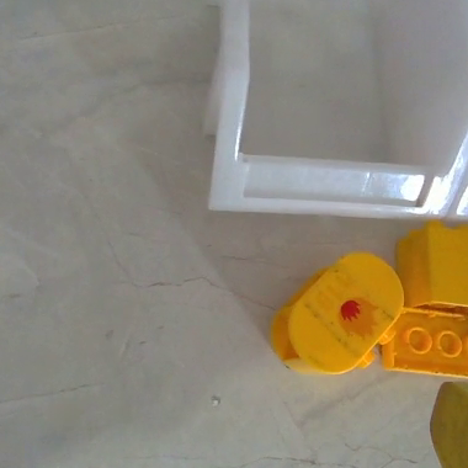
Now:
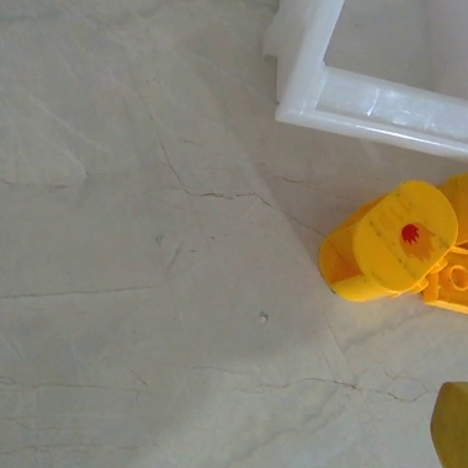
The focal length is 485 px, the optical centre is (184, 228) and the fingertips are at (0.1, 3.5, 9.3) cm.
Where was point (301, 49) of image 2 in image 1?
[216, 147]
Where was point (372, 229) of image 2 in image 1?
[309, 311]
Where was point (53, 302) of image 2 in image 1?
[13, 407]
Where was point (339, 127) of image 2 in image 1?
[272, 207]
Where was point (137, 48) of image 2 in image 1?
[80, 149]
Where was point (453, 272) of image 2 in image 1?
[412, 335]
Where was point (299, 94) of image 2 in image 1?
[224, 185]
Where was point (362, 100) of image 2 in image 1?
[291, 180]
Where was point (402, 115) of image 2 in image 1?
[336, 188]
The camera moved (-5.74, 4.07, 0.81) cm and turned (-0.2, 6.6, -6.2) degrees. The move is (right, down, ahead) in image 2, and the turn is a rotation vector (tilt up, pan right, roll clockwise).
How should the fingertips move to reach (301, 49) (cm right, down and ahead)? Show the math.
In image 1: (216, 147)
Lens distortion: small
Without the rotation = (216, 147) rotated by (0.2, -6.6, 6.2) degrees = (169, 146)
Disparity in x = 169 − 301 = -132 px
Pixels from centre = 169 − 184 = -15 px
Depth = (focal length × move right − pixels from centre × move ahead) ÷ disparity = (485 × (-5.74) − (-15) × 0.81) ÷ (-132) = (-2783.9 − (-12.15)) ÷ (-132) = -2771.75 ÷ (-132) = 21.0 cm
Right of the camera = (x − centre x) × depth ÷ focal length = (301 − 184) × 21.0 ÷ 485 = 5.1 cm
Down from the camera = (y − centre y) × depth ÷ focal length = (49 − 228) × 21.0 ÷ 485 = -7.8 cm
Offset = (right, down, depth) − fingertips = (5.1, -7.8, 21.0) − (0.1, 3.5, 9.3) = (5.0, -11.3, 11.7) cm
Between the fingers? no
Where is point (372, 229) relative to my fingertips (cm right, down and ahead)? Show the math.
In image 1: (309, 311)
Lens distortion: small
Without the rotation = (309, 311) rotated by (0.2, -6.6, 6.2) degrees = (242, 317)
Disparity in x = 242 − 372 = -130 px
Pixels from centre = 242 − 184 = 58 px
Depth = (focal length × move right − pixels from centre × move ahead) ÷ disparity = (485 × (-5.74) − 58 × 0.81) ÷ (-130) = (-2783.9 − 46.98) ÷ (-130) = -2830.88 ÷ (-130) = 21.8 cm
Right of the camera = (x − centre x) × depth ÷ focal length = (372 − 184) × 21.8 ÷ 485 = 8.5 cm
Down from the camera = (y − centre y) × depth ÷ focal length = (229 − 228) × 21.8 ÷ 485 = 0.0 cm
Offset = (right, down, depth) − fingertips = (8.5, 0.0, 21.8) − (0.1, 3.5, 9.3) = (8.4, -3.5, 12.5) cm
Between the fingers? no
